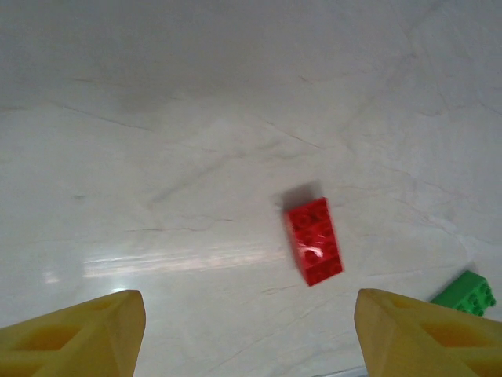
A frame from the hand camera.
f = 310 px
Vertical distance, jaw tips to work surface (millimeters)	131
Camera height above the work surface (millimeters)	211
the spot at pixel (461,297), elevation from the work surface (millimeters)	17
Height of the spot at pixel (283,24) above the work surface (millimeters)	0
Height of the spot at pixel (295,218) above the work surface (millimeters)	19
